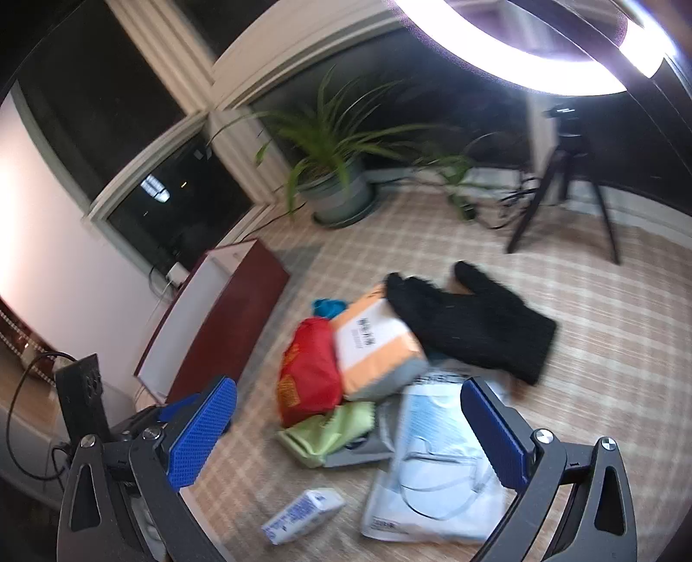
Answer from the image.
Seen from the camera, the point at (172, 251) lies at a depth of 60.8 cm.
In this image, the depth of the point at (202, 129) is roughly 55.5 cm.
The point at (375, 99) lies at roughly 38.2 cm from the camera.
